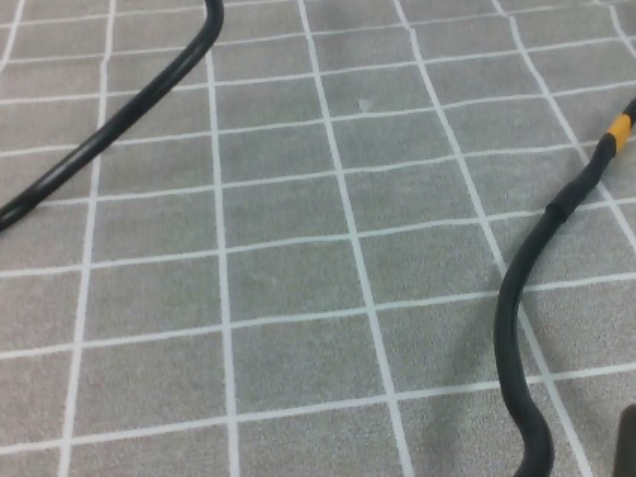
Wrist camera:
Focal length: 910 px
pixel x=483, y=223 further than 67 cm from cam no
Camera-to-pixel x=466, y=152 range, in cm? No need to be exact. 36
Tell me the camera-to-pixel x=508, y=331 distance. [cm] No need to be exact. 28
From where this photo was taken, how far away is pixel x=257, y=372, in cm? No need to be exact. 29
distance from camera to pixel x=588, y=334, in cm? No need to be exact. 28
